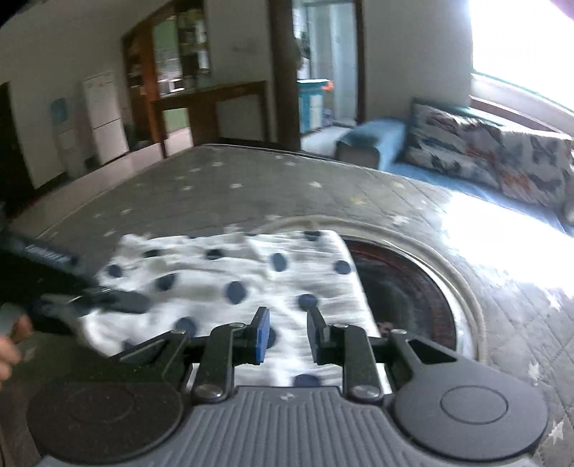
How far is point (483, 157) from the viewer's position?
115.2 cm

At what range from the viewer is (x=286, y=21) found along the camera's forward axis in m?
1.720

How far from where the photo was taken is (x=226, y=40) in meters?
1.998

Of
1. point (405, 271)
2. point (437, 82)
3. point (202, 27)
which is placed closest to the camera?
point (405, 271)

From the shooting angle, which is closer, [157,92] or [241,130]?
[241,130]

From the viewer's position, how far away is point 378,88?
157.7 cm

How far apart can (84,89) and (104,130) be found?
78.3 cm

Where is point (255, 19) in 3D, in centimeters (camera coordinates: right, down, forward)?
(-29.0, -203.1, 172.6)

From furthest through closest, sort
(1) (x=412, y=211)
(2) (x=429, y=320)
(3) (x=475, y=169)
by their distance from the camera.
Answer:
(3) (x=475, y=169) > (1) (x=412, y=211) > (2) (x=429, y=320)

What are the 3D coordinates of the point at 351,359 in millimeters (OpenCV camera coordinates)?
(18, 32, 71)

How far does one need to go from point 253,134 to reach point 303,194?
7.379 ft

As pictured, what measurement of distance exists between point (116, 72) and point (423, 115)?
4.355 meters

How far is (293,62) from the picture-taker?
2.016m

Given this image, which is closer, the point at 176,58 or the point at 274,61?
the point at 274,61

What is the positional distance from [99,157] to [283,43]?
311.3 cm

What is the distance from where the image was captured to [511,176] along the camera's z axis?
106.5 centimetres

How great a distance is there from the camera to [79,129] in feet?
9.263

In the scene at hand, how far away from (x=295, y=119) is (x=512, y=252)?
2.383 meters

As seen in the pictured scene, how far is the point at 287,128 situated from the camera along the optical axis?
231.8 centimetres

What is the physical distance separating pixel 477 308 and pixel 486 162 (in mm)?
1420

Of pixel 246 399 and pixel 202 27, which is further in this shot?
pixel 202 27

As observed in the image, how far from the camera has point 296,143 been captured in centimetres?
245.1

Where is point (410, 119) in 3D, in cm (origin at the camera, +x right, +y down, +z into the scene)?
(77.6, -81.5, 143.0)
